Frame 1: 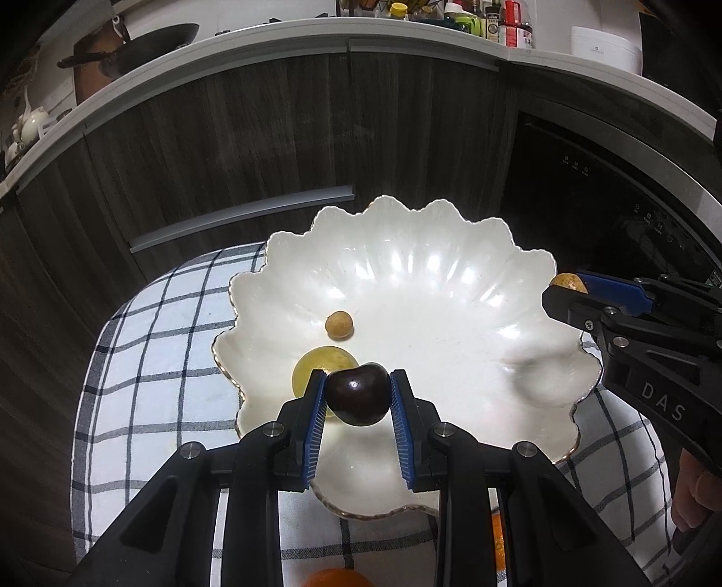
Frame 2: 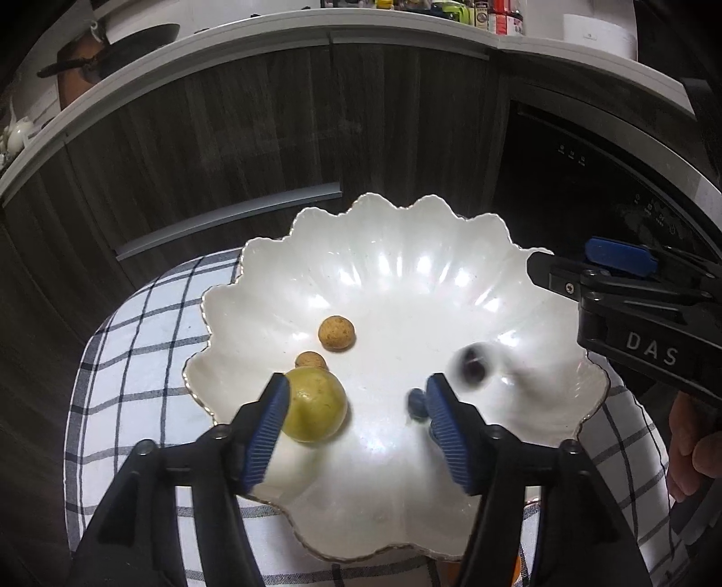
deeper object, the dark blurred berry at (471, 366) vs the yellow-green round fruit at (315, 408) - the dark blurred berry
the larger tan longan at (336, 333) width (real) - 2.9 cm
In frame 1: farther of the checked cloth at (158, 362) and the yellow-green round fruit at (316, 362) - the checked cloth
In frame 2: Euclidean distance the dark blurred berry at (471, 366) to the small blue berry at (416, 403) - 6.1 cm
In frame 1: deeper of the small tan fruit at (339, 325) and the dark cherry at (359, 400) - the small tan fruit
